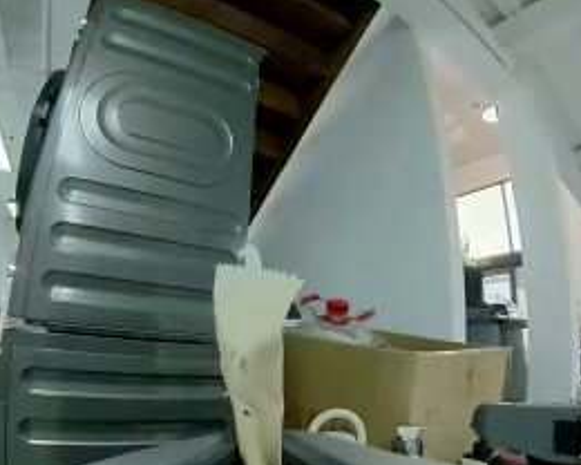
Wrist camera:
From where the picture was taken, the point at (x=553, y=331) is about 1.52 m away.
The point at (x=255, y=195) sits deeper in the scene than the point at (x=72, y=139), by 1.67 m.
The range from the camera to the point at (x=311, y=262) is 1.90 m.
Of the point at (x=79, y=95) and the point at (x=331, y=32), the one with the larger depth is the point at (x=331, y=32).
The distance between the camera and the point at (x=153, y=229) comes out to 0.66 m.
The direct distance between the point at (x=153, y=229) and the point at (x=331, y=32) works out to 1.61 m.
